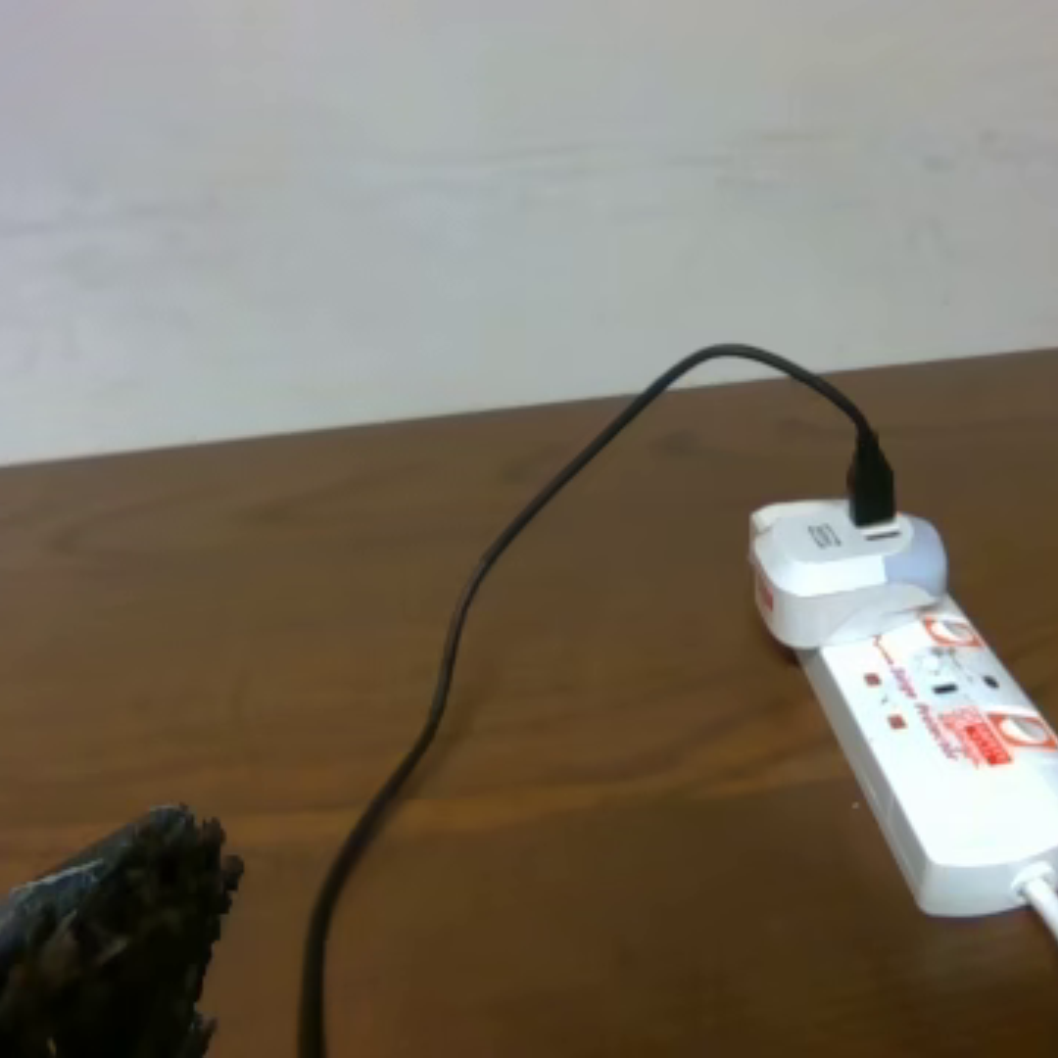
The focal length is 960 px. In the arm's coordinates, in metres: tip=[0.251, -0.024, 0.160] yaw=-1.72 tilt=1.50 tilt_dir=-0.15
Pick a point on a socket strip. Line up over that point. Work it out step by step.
Socket strip: at (950, 745)
Spot straight below the gripper: below the picture
Gap right in the picture ~ 0.085 m
Gap up in the picture ~ 0.167 m
Picture right, in the arm's axes = (cos(yaw), sin(yaw)) = (cos(-1.72), sin(-1.72)) = (-0.149, -0.989)
Picture up, in the arm's axes = (-sin(yaw), cos(yaw)) = (0.989, -0.149)
Move = gap right * picture right + gap up * picture up = 0.085 * (-0.149, -0.989) + 0.167 * (0.989, -0.149) = (0.152, -0.109) m
New position = tip + move = (0.251, -0.024) + (0.152, -0.109) = (0.403, -0.133) m
Distance to move = sqrt(0.152**2 + (-0.109)**2) = 0.187 m
Lined up already (within 0.02 m)? 0.187 >= 0.02, so no
